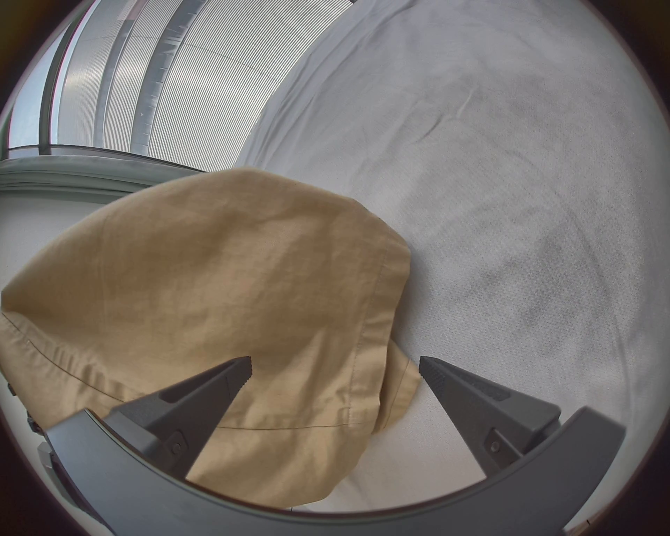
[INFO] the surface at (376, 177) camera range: 16.0 cm
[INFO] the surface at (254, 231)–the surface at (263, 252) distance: 1.5 cm
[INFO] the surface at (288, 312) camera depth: 10.1 cm
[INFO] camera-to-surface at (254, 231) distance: 10.2 cm
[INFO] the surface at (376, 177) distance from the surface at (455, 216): 8.5 cm
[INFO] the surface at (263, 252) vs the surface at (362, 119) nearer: The surface at (263, 252)
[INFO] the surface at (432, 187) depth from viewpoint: 12.1 cm
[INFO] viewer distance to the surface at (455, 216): 10.8 cm
